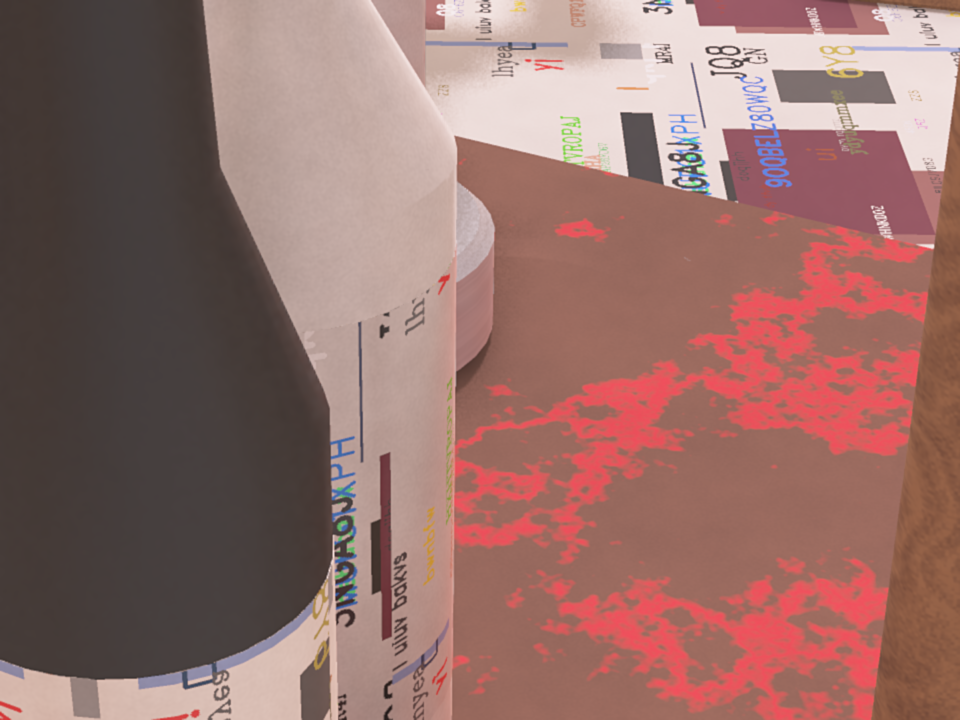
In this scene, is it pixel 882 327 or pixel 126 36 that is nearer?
pixel 126 36

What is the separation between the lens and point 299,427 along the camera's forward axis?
31.2 cm

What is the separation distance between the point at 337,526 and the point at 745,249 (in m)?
0.28

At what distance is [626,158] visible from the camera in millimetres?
716

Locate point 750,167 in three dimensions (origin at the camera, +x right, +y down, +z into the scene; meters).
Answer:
(0.086, -0.061, 0.712)

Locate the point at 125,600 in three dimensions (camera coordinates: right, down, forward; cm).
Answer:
(-4.8, 3.2, 30.3)

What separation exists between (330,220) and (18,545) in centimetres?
10.2

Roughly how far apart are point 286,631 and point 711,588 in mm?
216

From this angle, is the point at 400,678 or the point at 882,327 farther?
the point at 882,327

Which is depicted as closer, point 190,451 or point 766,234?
point 190,451

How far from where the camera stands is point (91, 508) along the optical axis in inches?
11.67

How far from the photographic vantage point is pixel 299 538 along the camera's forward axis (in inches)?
12.45

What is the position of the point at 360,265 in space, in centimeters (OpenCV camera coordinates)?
(-2.1, -1.6, 38.8)

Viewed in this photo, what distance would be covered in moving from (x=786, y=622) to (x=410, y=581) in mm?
115

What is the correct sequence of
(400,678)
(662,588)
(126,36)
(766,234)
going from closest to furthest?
(126,36)
(400,678)
(662,588)
(766,234)

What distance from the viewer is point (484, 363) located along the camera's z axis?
606 millimetres

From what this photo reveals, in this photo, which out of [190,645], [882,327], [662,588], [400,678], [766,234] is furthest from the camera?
[766,234]

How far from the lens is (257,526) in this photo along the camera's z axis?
307 mm

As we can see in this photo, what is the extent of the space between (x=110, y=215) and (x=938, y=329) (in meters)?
0.13

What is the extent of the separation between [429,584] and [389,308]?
0.222ft

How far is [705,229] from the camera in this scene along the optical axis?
67.4cm

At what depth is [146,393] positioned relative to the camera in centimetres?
29.5

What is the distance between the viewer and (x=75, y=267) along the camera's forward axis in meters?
0.29
